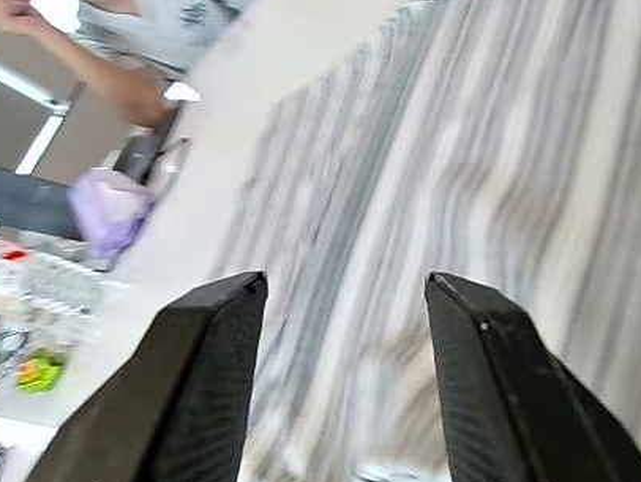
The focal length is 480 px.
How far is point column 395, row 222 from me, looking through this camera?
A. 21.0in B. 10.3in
B

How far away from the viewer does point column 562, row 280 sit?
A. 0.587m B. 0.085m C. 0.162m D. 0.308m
C

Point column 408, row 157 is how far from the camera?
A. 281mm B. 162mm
A

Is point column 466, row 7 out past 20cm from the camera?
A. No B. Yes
B

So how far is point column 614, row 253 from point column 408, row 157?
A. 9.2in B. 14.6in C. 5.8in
C

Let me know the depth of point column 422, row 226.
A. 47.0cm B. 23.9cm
B

